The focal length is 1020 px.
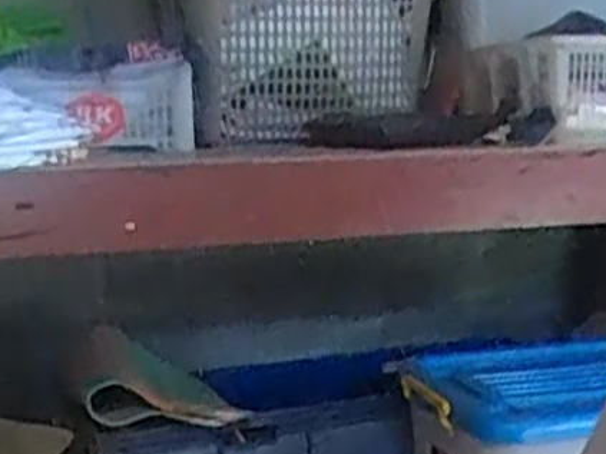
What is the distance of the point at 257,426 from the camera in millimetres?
1745

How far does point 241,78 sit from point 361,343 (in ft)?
2.292

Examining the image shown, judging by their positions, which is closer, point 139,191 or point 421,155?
point 139,191

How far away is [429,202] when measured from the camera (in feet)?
4.431

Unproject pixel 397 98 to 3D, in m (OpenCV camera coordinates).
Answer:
(0.155, -0.211, 1.665)

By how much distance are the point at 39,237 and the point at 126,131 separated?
0.341 m

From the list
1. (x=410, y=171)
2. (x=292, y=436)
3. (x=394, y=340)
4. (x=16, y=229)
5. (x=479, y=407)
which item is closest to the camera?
(x=16, y=229)

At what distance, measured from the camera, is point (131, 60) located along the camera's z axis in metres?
1.508

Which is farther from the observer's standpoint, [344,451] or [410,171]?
[344,451]

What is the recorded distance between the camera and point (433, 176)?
4.466ft

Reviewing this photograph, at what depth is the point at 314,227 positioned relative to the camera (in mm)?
1329

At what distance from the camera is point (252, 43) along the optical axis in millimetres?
1547

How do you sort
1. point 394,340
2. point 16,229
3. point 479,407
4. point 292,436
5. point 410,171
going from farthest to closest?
1. point 394,340
2. point 292,436
3. point 479,407
4. point 410,171
5. point 16,229

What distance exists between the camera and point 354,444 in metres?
1.852

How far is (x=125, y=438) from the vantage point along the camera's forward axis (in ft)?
5.393

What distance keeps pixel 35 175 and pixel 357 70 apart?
61.2cm

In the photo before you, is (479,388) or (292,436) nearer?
(479,388)

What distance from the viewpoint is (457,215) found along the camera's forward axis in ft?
4.446

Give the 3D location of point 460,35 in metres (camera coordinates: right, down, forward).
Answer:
(0.260, -0.317, 1.674)

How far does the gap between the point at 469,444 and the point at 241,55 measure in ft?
2.222

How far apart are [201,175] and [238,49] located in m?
0.370

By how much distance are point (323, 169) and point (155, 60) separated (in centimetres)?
32.1

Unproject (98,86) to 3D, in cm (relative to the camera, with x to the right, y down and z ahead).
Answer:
(-30.0, -20.6, 149.5)
